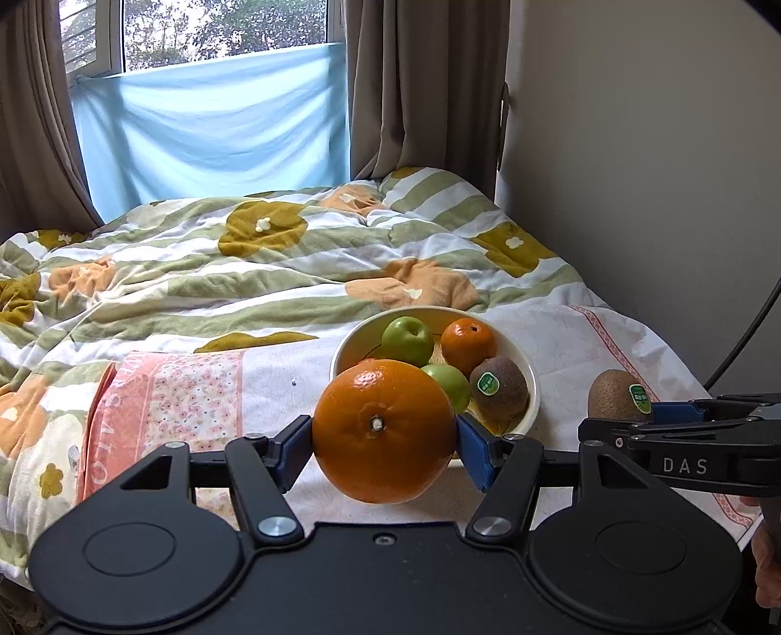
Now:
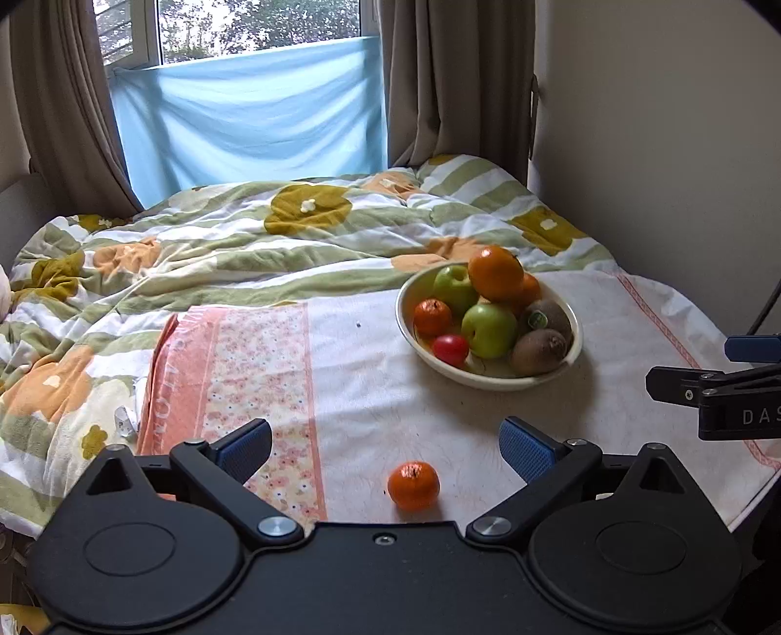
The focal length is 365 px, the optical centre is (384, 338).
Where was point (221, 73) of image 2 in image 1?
[181, 81]
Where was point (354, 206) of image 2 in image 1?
[310, 226]
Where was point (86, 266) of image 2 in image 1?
[42, 289]
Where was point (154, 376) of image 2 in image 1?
[91, 435]
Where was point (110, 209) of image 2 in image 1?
[70, 223]
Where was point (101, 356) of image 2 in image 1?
[56, 388]
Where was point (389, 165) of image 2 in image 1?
[352, 177]
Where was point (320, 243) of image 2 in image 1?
[273, 267]
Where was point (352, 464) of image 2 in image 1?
hidden
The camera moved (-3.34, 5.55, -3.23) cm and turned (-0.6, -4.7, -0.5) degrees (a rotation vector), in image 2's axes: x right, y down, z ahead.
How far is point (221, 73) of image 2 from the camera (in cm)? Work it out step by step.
Match in image 1: (181, 81)
Lens distortion: too large to triangulate
Depth ≈ 105.8 cm
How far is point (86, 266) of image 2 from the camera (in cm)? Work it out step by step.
Match in image 1: (42, 289)
Lens distortion: too large to triangulate
Depth ≈ 77.0 cm
